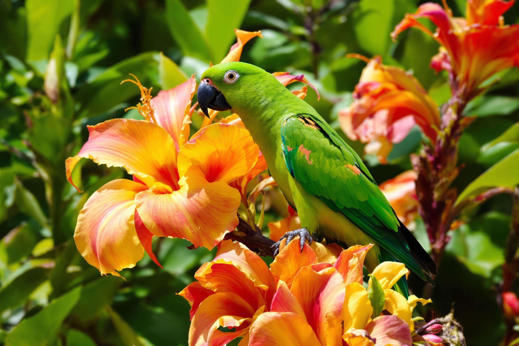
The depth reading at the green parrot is 53 centimetres.
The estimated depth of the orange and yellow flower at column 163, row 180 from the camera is 47 centimetres.
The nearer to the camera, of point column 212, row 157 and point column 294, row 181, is point column 212, row 157.
